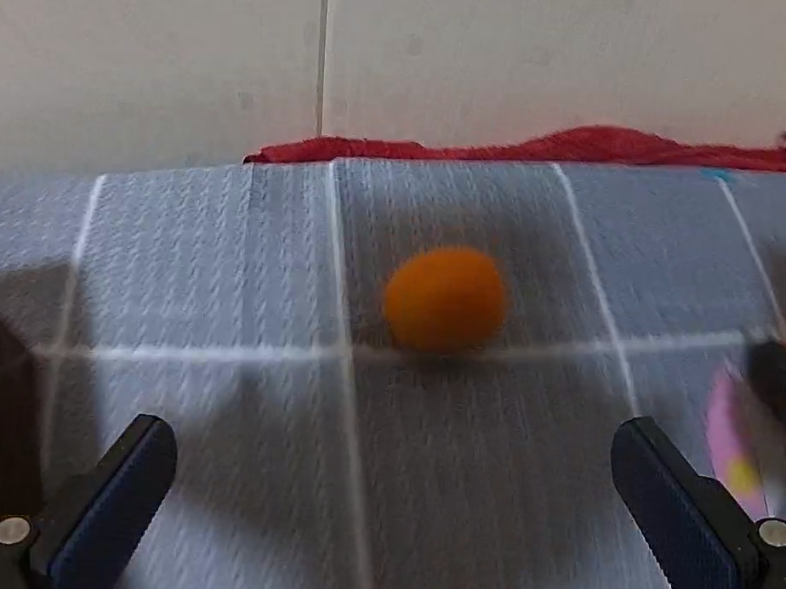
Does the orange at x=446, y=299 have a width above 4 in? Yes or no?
No.
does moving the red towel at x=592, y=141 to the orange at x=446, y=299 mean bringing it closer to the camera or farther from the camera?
Closer.
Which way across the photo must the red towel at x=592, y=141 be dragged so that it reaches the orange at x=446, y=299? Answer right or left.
Left.
